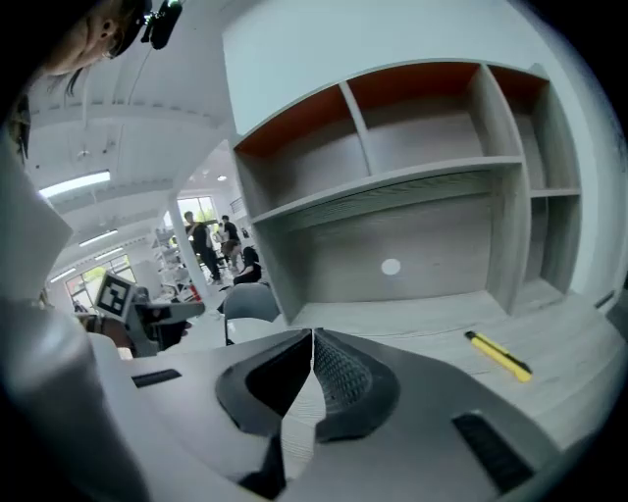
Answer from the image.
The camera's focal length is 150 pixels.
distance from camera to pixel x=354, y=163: 34.1 cm.
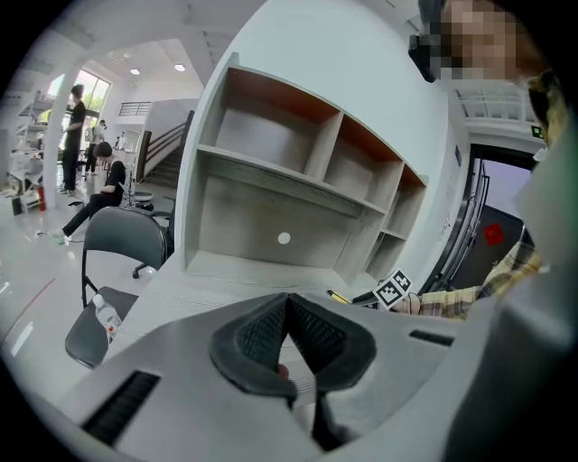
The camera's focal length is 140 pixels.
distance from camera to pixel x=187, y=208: 27.9 cm.
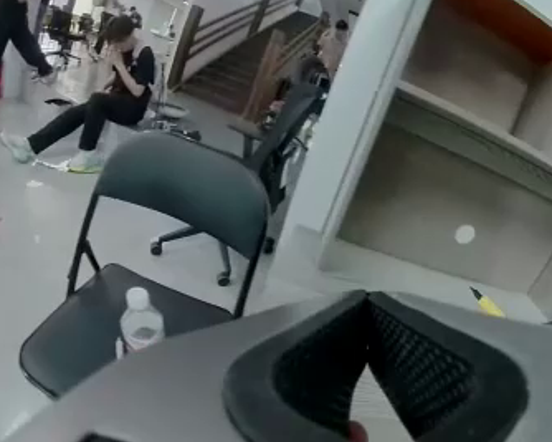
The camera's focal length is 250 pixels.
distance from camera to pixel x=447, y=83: 34.5 cm.
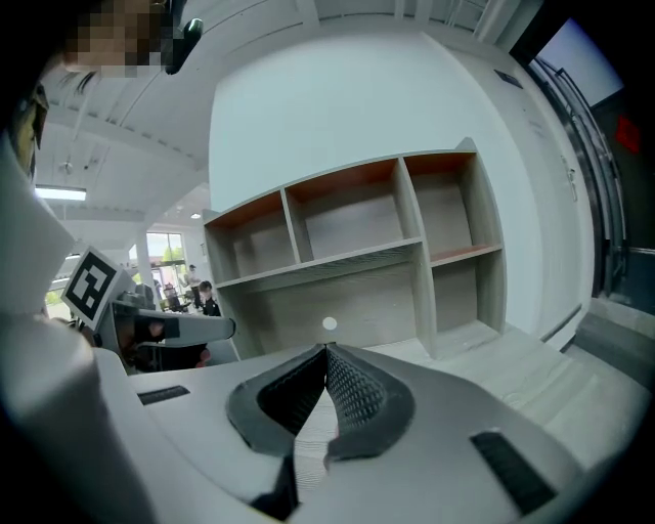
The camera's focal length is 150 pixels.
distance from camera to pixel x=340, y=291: 50.4 cm.
